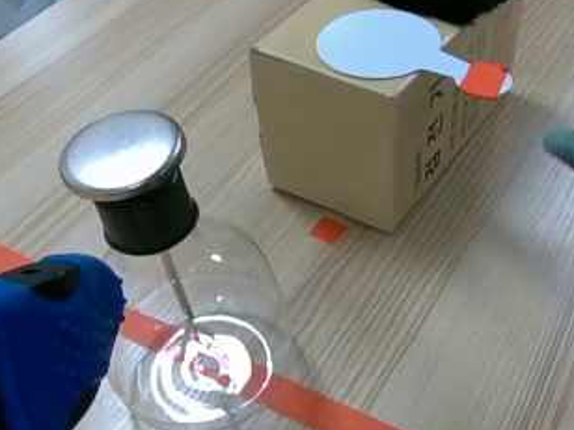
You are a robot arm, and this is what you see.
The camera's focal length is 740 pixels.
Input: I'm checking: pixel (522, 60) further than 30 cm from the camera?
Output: yes
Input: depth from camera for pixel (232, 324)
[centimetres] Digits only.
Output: 34.2
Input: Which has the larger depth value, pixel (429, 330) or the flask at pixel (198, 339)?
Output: pixel (429, 330)
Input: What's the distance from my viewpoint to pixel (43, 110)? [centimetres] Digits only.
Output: 58.5
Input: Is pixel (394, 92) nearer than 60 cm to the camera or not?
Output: yes
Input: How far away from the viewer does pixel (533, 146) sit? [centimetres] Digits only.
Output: 49.7
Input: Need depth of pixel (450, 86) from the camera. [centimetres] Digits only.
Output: 43.6
